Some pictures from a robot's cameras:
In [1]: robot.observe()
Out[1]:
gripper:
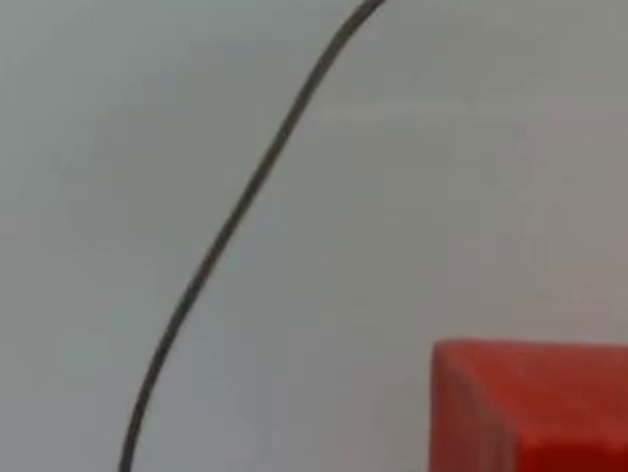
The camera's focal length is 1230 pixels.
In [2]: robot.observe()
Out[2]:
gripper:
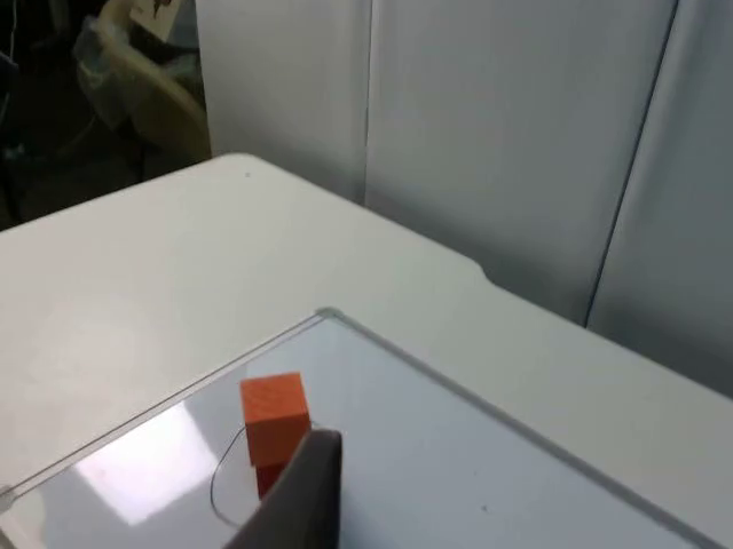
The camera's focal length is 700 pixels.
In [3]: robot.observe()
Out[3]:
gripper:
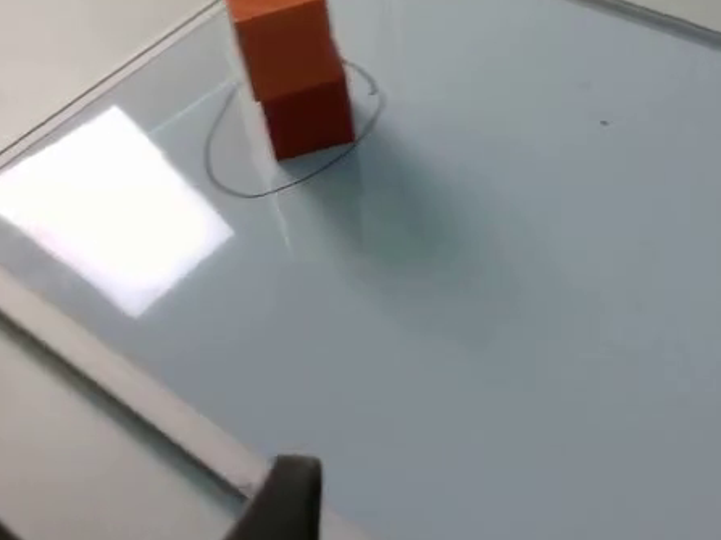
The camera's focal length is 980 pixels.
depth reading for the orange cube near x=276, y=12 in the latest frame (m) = 0.494
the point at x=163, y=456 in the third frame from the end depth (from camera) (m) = 0.154
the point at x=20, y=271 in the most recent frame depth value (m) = 0.535
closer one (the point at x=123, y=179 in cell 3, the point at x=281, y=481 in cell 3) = point at x=281, y=481 in cell 3
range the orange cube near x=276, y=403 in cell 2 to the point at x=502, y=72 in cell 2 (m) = 0.517
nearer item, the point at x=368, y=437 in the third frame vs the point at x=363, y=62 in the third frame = point at x=368, y=437 in the third frame
